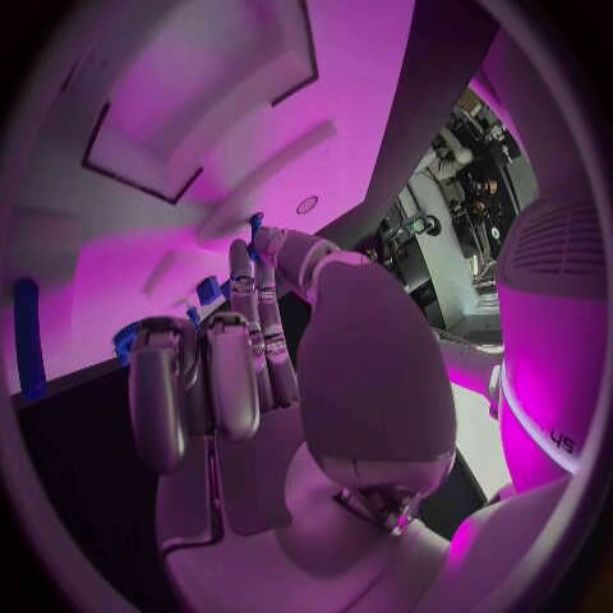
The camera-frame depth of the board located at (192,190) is 71 millimeters.
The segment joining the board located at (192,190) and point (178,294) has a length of 109 millimeters.
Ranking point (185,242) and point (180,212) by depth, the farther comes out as point (185,242).
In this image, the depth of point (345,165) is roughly 126 millimeters.
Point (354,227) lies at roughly 347 millimeters from the camera.
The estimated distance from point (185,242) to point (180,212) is 26 millimeters.
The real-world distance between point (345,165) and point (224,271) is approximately 144 millimeters.
